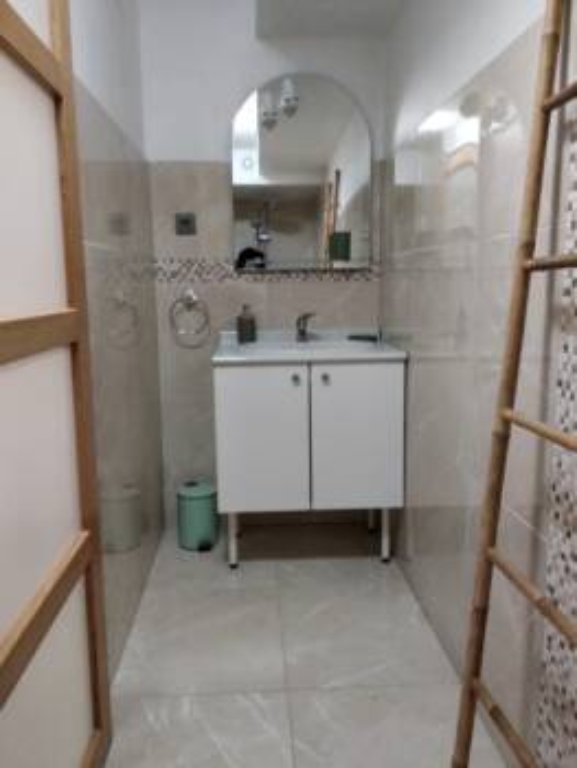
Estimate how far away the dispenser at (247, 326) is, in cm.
237.5
